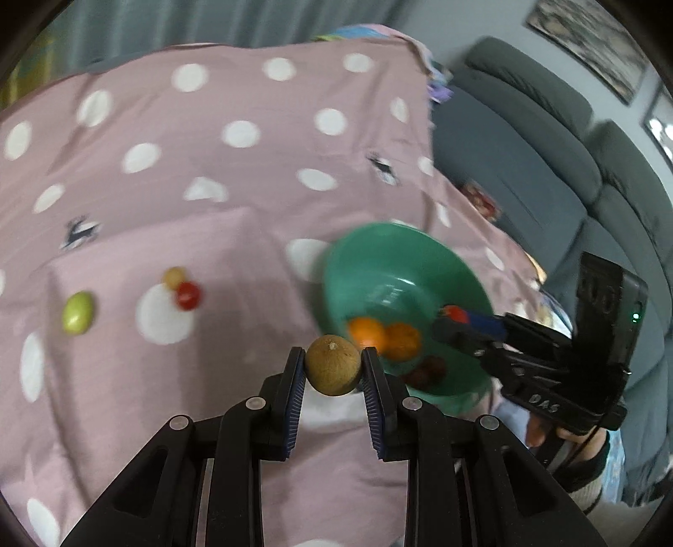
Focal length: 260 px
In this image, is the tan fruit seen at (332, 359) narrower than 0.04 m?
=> yes
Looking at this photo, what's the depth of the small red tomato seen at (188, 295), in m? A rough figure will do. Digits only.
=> 0.22
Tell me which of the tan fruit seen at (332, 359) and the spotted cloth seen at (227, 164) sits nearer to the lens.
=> tan fruit
